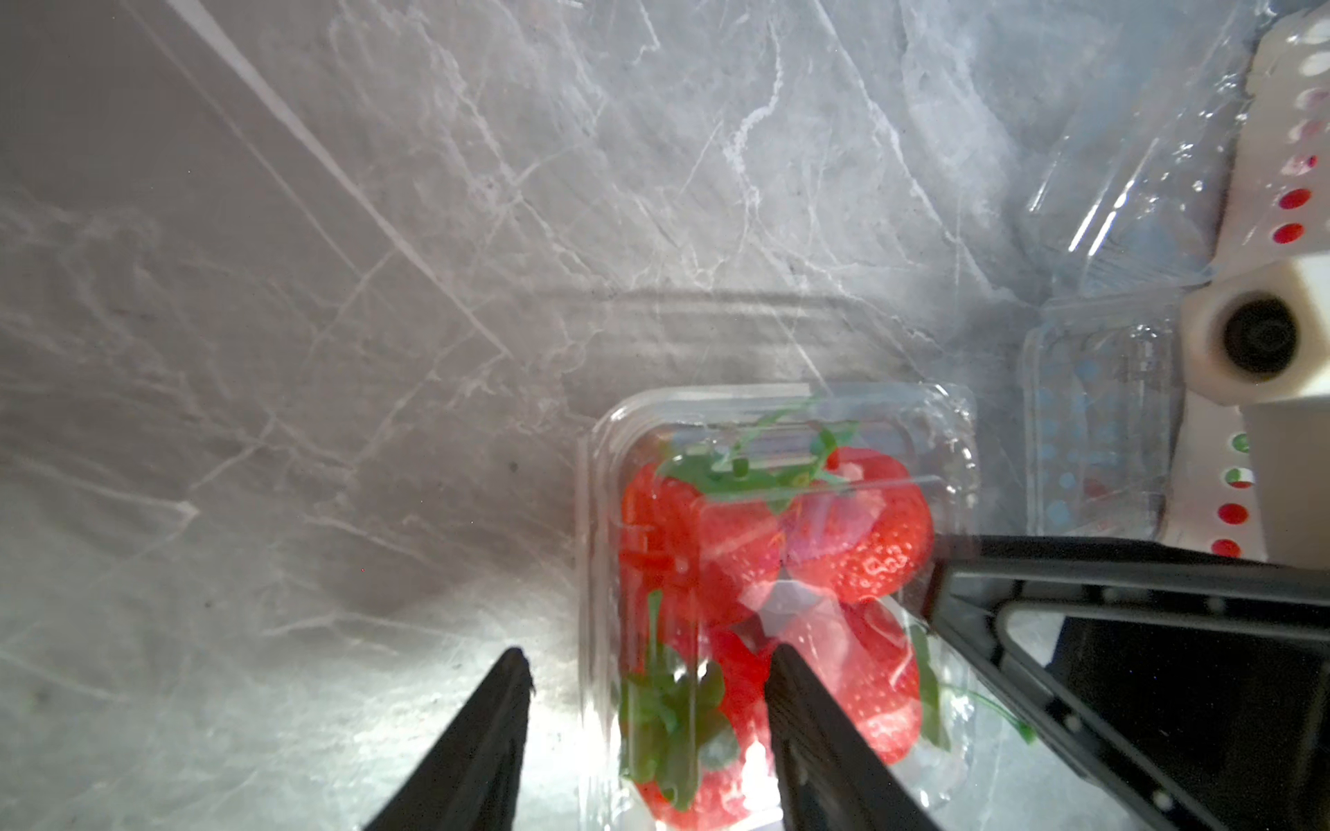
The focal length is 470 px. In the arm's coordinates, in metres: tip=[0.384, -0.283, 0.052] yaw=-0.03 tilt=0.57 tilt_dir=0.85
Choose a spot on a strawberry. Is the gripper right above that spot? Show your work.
Strawberry: pixel (861, 532)
Spot straight below the gripper: (654, 671)
Offset right in the picture ≈ 0.049 m
Offset up in the picture ≈ 0.022 m
Picture right, in the arm's axes = (cos(yaw), sin(yaw)) = (cos(-0.03), sin(-0.03)) = (1.000, -0.030)
Picture up, in the arm's axes = (-sin(yaw), cos(yaw)) = (0.030, 1.000)
Move = offset right × picture right + offset up × picture up = 0.049 × (1.000, -0.030) + 0.022 × (0.030, 1.000) = (0.050, 0.021) m
New position = tip + move = (0.384, -0.283) + (0.050, 0.021) = (0.434, -0.262) m
Length of the move = √(0.050² + 0.021²) = 0.054 m
Lined up (within 0.02 m)? 0.054 ≥ 0.02, so no
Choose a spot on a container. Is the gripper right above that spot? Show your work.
Container: pixel (759, 500)
Spot straight below the gripper: (654, 671)
Offset right in the picture ≈ 0.024 m
Offset up in the picture ≈ 0.031 m
Picture right, in the arm's axes = (cos(yaw), sin(yaw)) = (cos(-0.03), sin(-0.03)) = (1.000, -0.030)
Picture up, in the arm's axes = (-sin(yaw), cos(yaw)) = (0.030, 1.000)
Move = offset right × picture right + offset up × picture up = 0.024 × (1.000, -0.030) + 0.031 × (0.030, 1.000) = (0.025, 0.030) m
New position = tip + move = (0.384, -0.283) + (0.025, 0.030) = (0.409, -0.253) m
Length of the move = √(0.025² + 0.030²) = 0.039 m
Lined up (within 0.02 m)? 0.039 ≥ 0.02, so no
